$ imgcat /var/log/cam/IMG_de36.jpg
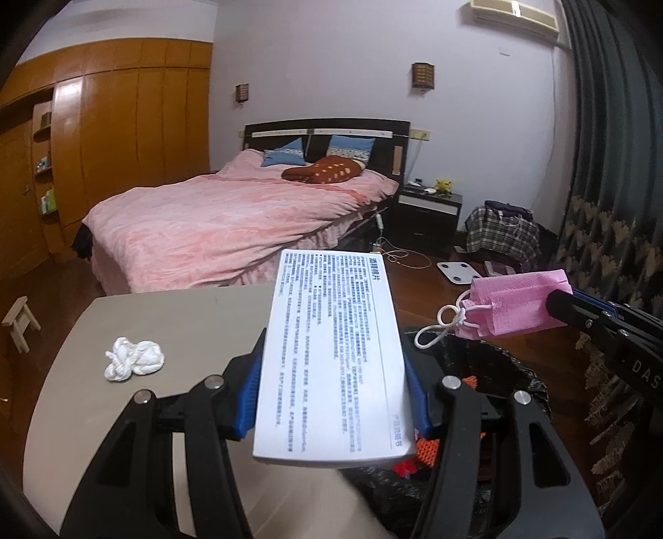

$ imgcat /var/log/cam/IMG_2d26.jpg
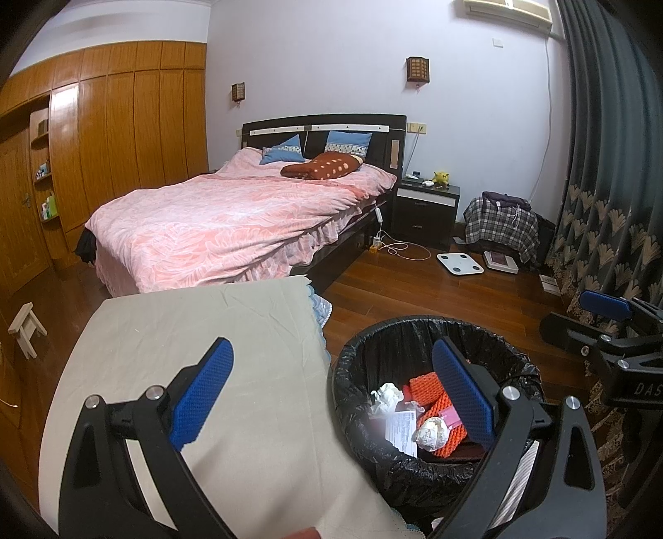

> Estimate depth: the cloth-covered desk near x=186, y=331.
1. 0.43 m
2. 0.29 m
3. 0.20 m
1.
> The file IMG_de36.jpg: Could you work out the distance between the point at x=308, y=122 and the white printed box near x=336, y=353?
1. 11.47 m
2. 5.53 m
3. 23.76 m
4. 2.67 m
4.
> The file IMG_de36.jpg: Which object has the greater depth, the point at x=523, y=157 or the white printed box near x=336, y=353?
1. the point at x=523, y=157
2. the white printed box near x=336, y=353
1.
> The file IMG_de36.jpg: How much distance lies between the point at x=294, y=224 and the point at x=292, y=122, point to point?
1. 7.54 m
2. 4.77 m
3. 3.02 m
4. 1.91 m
4.
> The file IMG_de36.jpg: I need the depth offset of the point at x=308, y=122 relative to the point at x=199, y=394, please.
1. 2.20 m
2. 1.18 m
1.
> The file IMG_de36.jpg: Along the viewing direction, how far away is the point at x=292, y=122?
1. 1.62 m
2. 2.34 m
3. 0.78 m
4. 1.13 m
2.
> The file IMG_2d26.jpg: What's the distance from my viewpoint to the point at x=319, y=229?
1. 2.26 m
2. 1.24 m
2.
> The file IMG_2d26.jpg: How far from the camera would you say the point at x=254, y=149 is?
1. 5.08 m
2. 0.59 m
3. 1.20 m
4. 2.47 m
4.
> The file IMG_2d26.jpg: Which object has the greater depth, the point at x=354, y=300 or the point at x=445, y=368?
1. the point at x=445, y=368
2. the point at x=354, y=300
2.
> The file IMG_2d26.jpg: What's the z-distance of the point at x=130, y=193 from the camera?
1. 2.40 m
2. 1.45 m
2.
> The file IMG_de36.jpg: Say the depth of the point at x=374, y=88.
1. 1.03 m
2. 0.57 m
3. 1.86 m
3.
